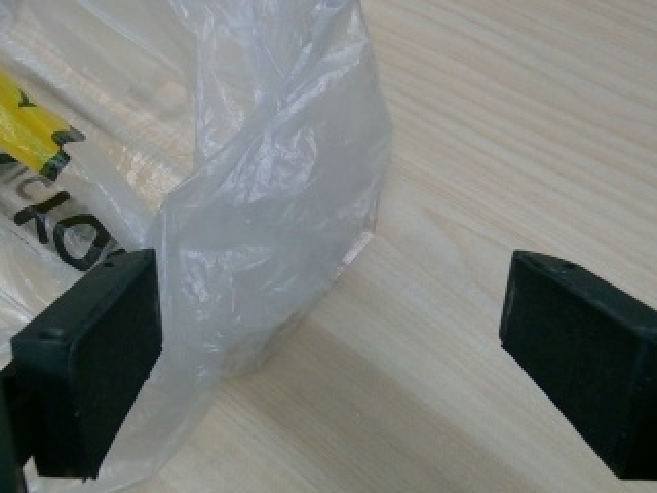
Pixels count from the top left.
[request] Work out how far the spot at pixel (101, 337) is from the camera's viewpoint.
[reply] Roughly 3 inches
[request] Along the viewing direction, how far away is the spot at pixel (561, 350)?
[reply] Roughly 3 inches
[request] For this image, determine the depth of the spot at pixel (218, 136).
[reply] Roughly 8 inches
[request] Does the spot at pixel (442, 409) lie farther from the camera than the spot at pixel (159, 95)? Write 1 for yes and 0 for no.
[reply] 0
